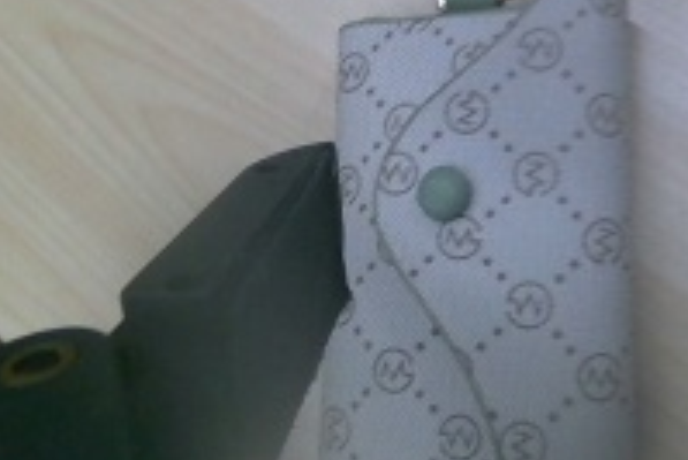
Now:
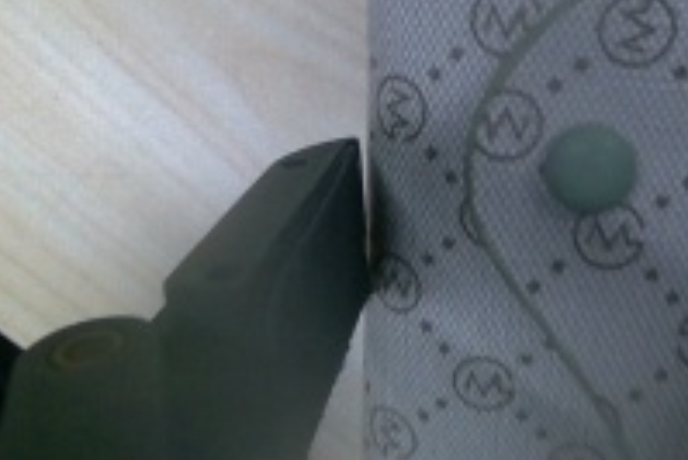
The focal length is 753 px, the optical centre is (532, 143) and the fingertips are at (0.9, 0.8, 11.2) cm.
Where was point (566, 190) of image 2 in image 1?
[432, 209]
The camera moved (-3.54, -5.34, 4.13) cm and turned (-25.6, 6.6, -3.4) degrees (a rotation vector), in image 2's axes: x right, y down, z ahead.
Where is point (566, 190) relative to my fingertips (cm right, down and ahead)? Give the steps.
Same point in image 1: (432, 209)
Lens distortion: small
Corrected for the turn = (432, 209) rotated by (25.6, -6.6, 3.4) degrees = (337, -152)
Parallax in y = -152 - 190 = -342 px
Pixels from centre = -152 - 143 = -295 px
Depth = (focal length * move down - pixels from centre * move ahead) / parallax = (753 * (-5.34) - (-295) * 4.13) / (-342) = (-4021.02 - (-1218.35)) / (-342) = -2802.67 / (-342) = 8.2 cm
Right of the camera = (x - centre x) * depth / focal length = (566 - 532) * 8.2 / 753 = 0.4 cm
Down from the camera = (y - centre y) * depth / focal length = (190 - 143) * 8.2 / 753 = 0.5 cm
From the fingertips = (right, down, depth) - fingertips = (0.4, 0.5, 8.2) - (0.9, 0.8, 11.2) = (-0.5, -0.3, -3.0) cm
Between the fingers? maybe
